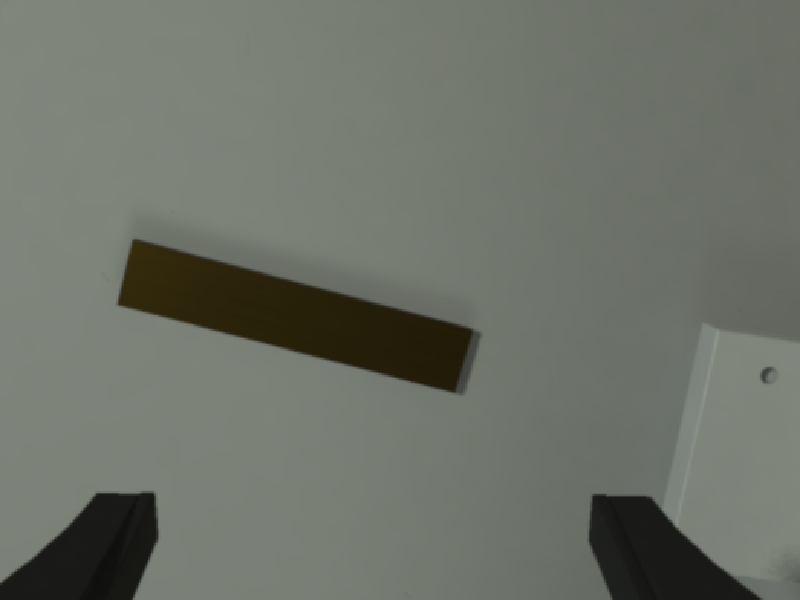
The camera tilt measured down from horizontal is 81°.
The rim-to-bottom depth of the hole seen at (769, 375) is 0.4 centimetres.
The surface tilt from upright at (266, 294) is 90°.
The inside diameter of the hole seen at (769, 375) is 0.6 centimetres.
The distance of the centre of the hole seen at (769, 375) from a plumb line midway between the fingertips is 13.7 centimetres.
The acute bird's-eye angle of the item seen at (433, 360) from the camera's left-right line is 15°.
